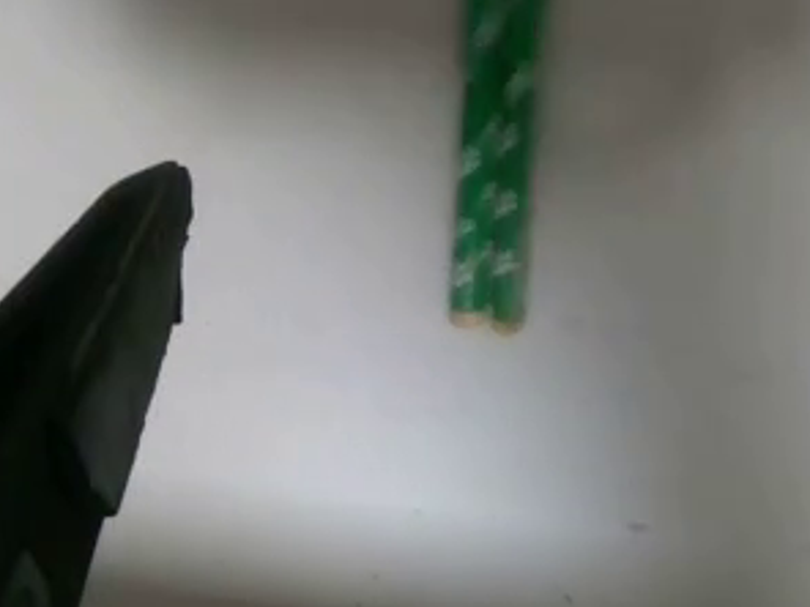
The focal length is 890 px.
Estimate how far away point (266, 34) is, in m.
0.161
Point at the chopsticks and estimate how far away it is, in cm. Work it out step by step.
Pixel: (507, 143)
Opposite edges: (461, 25), (546, 33)
Size in the image = √((546 − 461)² + (33 − 25)²) = 85 px
Actual size ≈ 1.5 cm
Distance from the camera = focal length × actual size ÷ size in the image = 890 × 1.5 ÷ 85 = 15.7 cm
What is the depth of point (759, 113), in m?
0.158
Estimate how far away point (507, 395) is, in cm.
18.3
